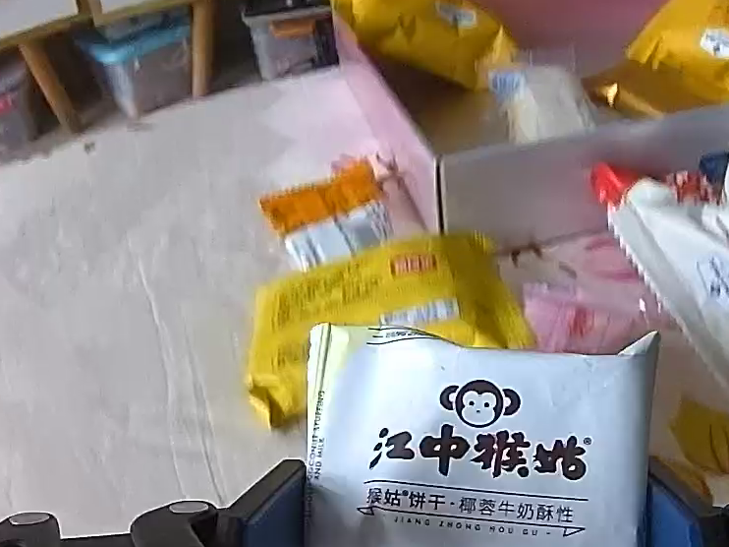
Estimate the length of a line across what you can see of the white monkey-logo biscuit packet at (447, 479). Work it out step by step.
Real size ≈ 6.3 cm
Endpoints: (307, 473), (645, 488)
Apparent size = sqrt((645 - 307)^2 + (488 - 473)^2) = 338 px
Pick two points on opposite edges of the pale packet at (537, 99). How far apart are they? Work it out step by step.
Real size ≈ 4.1 cm
Endpoints: (501, 112), (581, 85)
Apparent size = sqrt((581 - 501)^2 + (112 - 85)^2) = 84 px
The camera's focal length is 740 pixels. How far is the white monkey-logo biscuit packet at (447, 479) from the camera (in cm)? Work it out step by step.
Depth = focal length * real size / apparent size = 740 * 6.3 / 338 = 13.8 cm
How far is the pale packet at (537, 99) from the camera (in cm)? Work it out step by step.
Depth = focal length * real size / apparent size = 740 * 4.1 / 84 = 36.1 cm
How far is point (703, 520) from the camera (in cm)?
10.4
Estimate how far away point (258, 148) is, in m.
0.358
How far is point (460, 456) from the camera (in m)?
0.131
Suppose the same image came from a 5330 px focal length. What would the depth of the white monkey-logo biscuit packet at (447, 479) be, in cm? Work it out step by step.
Depth = focal length * real size / apparent size = 5330 * 6.3 / 338 = 99.3 cm
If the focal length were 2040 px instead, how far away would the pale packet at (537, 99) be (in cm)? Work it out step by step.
Depth = focal length * real size / apparent size = 2040 * 4.1 / 84 = 99.6 cm
